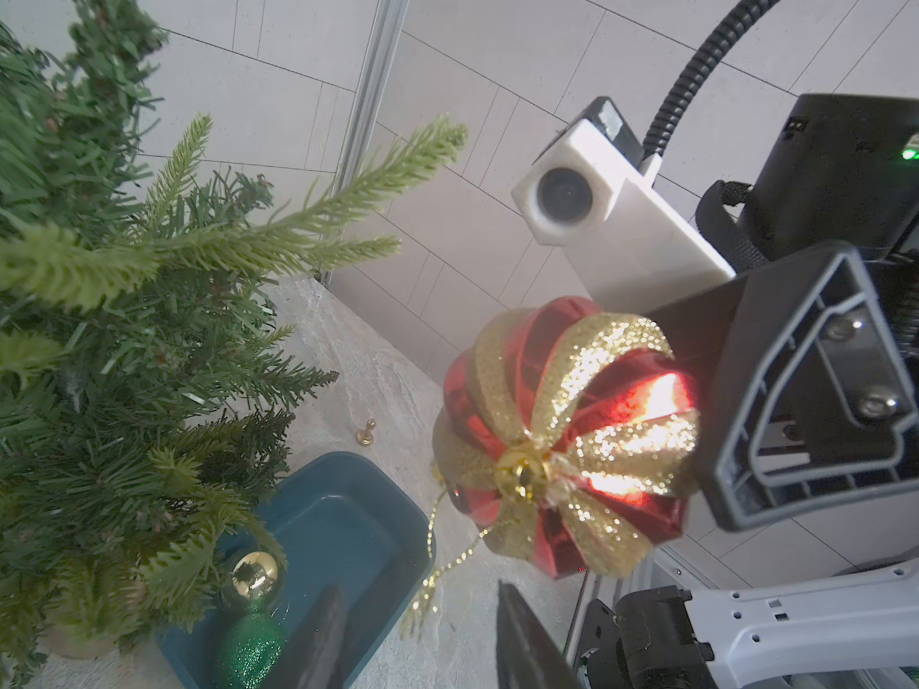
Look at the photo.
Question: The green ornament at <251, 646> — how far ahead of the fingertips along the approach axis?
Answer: Looks like 4.7 in.

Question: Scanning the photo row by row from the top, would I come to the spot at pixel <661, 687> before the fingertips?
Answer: No.

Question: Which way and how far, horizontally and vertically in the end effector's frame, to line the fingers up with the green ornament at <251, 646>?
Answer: Move 5.3 in left and 9.1 in down.

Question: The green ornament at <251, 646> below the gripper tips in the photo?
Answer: Yes.

